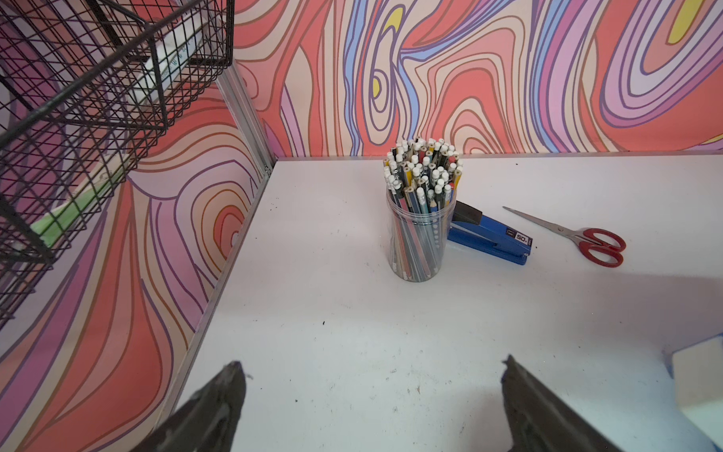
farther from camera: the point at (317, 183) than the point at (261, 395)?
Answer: yep
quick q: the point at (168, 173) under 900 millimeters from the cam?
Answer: yep
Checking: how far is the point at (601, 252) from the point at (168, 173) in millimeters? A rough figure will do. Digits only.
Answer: 657
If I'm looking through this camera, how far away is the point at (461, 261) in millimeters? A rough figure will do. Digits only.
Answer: 420
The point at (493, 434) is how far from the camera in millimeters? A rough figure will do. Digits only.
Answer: 289
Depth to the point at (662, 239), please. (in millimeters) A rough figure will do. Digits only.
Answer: 405
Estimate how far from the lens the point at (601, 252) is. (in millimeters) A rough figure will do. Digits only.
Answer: 403
